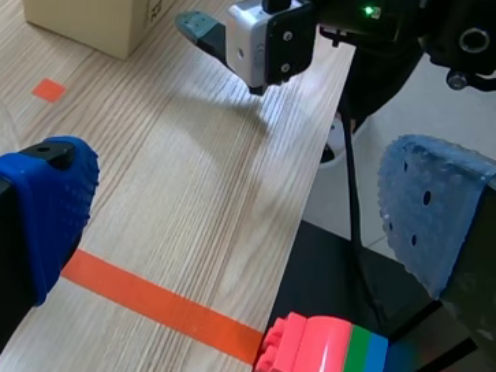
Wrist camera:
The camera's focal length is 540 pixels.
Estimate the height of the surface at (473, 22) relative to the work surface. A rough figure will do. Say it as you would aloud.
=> six inches
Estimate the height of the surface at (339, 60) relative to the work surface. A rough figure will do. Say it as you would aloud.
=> zero inches
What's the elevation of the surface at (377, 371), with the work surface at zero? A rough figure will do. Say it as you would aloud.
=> two inches
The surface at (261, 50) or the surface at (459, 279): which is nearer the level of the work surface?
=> the surface at (261, 50)
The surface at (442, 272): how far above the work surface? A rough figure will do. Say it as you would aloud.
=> eight inches
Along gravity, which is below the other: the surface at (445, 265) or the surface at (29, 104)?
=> the surface at (29, 104)
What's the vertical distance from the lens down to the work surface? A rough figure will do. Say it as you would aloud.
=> twelve inches
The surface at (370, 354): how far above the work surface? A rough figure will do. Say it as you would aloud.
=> two inches
